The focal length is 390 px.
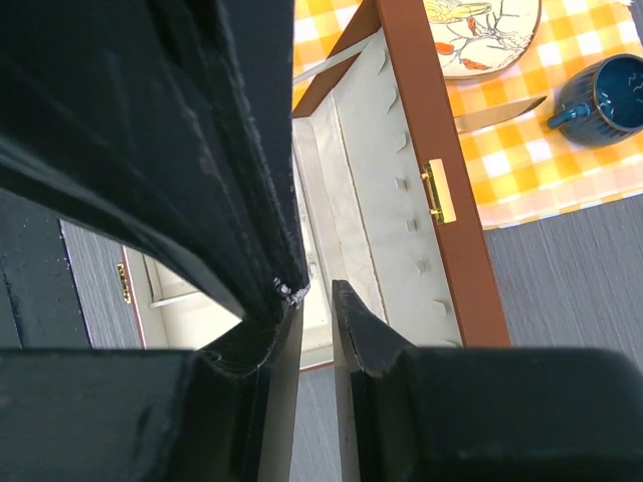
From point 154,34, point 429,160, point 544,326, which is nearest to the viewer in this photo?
point 154,34

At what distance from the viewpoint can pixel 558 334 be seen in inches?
16.99

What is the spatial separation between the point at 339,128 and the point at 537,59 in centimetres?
28.7

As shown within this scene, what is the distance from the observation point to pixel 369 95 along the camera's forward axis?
0.867ft

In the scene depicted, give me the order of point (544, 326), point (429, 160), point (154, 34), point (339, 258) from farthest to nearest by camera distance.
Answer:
1. point (544, 326)
2. point (339, 258)
3. point (429, 160)
4. point (154, 34)

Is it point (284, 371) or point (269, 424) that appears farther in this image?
point (284, 371)

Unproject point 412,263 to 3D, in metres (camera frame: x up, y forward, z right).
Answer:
(-0.015, 0.256, 0.058)

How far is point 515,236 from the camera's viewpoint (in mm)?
434

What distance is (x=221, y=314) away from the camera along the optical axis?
397 mm

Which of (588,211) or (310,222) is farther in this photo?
(588,211)

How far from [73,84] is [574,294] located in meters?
0.510

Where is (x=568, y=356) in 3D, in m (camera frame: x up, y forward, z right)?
(-0.010, 0.034, 0.022)

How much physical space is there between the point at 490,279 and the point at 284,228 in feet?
0.530

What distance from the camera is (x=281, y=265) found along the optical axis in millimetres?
78

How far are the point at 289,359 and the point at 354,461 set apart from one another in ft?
0.118

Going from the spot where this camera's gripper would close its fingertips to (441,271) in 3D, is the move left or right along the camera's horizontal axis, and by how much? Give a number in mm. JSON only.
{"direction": "right", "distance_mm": 72}

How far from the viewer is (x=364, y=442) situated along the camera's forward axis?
6.2cm

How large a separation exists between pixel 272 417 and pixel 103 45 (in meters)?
0.064

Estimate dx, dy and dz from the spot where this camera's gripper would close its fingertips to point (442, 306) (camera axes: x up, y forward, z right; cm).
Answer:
(-2.1, 8.3, 7.4)

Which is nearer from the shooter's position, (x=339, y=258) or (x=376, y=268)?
(x=376, y=268)

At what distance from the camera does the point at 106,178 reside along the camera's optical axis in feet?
0.121

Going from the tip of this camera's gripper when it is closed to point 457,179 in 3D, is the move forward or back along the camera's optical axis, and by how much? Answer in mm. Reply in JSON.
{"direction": "forward", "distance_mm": 51}

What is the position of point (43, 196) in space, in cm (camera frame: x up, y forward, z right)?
(0.8, 7.0, -5.0)

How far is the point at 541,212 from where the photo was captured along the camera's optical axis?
1.414 ft

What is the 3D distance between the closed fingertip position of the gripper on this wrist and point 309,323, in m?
0.264

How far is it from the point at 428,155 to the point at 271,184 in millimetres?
156

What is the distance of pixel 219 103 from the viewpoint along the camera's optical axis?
4.5 cm
